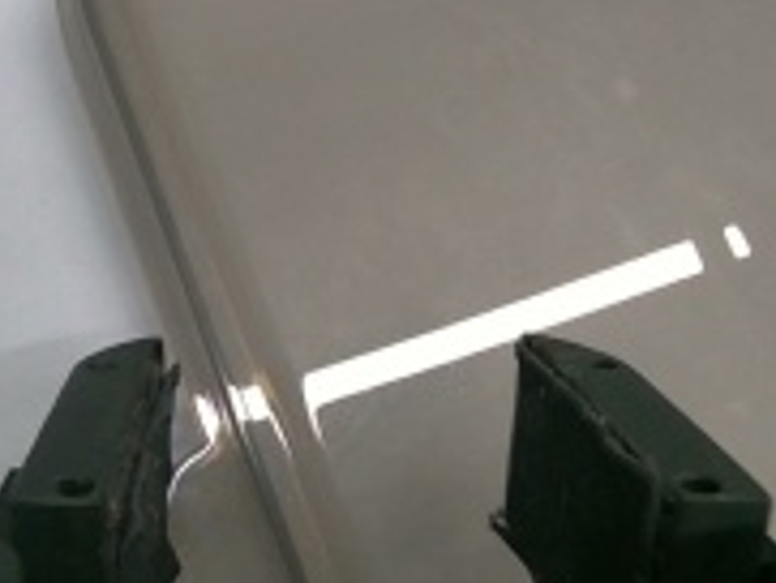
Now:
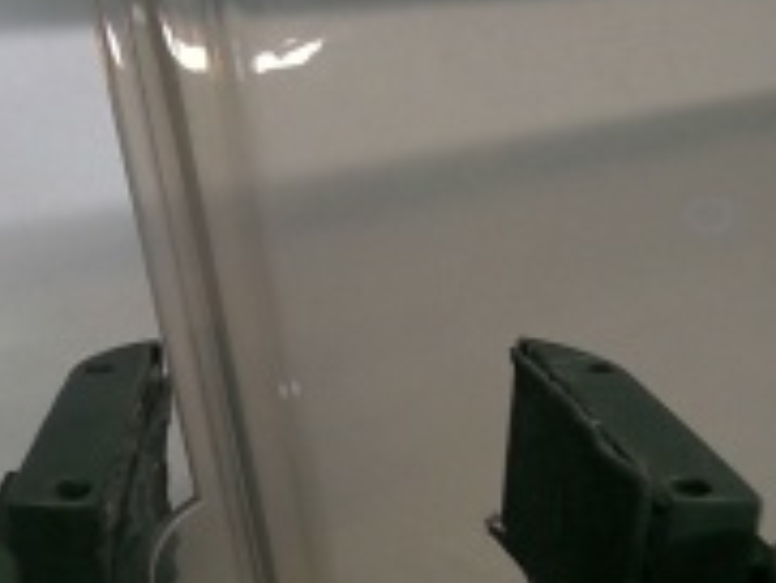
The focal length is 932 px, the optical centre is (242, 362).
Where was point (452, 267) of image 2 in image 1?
[587, 204]
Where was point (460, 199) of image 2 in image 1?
[601, 124]
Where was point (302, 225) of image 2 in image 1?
[413, 155]
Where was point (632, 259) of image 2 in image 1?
out of view
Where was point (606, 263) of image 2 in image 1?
[774, 200]
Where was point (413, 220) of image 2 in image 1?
[544, 149]
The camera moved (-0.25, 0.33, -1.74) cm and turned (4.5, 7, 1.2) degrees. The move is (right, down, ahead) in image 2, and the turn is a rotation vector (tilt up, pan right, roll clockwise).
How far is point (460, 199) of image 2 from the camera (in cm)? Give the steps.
In image 1: (601, 124)
Lens distortion: small
Corrected for the turn = (601, 124) rotated by (-4.5, -7, -1.2) degrees = (467, 202)
Disparity in x = 467 - 460 = 7 px, too small to triangulate
Depth by eye ≈ 18.6 cm
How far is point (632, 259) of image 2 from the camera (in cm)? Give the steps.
In image 1: out of view, so can't triangulate
Depth by eye ≈ 20.2 cm
